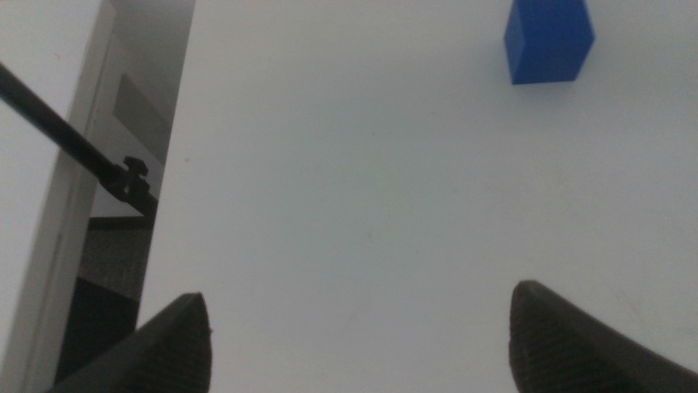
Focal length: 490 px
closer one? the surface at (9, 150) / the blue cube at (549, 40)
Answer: blue cube at (549, 40)
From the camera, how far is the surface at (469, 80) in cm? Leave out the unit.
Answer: 41.7
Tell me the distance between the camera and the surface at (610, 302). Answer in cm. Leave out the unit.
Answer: 33.0
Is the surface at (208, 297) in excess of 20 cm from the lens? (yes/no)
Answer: yes
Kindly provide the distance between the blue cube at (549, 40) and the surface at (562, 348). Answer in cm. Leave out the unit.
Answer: 31.9
